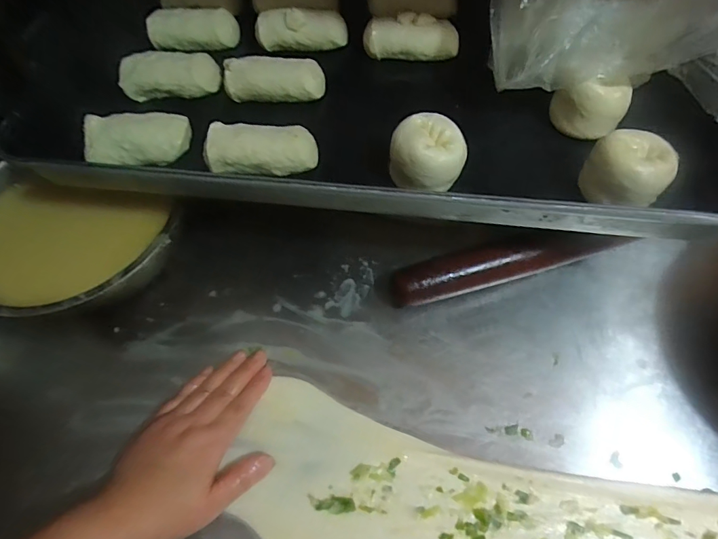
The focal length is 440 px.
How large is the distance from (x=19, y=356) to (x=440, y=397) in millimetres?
544

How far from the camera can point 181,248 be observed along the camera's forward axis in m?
0.458

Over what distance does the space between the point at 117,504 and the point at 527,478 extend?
0.304 meters

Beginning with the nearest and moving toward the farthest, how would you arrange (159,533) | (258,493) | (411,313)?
1. (159,533)
2. (258,493)
3. (411,313)

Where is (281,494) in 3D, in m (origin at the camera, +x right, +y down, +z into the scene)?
(-0.061, 0.178, 0.349)

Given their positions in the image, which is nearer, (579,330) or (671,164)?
(671,164)

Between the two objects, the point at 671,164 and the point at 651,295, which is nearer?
the point at 671,164

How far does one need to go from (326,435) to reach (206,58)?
36.8 cm

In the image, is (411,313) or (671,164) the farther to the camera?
(411,313)

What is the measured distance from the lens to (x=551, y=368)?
0.395 metres

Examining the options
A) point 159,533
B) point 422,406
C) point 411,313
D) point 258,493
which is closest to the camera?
point 159,533

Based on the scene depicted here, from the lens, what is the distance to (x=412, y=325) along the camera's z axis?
1.377 ft

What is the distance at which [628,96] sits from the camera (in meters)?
0.370

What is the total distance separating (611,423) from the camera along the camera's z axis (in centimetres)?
37.1

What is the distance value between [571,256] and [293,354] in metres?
0.293

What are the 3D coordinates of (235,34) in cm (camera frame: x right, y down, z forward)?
(-13.2, -25.0, 47.1)

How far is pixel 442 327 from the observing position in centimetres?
41.8

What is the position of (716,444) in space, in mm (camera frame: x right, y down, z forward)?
(291, 143, 359)

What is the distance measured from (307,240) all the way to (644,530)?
0.459 metres

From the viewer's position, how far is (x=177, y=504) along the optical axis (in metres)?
0.320

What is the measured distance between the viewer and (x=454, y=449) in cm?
36.5

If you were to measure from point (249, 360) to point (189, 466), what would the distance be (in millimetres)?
100

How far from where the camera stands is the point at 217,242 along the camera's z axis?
49.8 centimetres
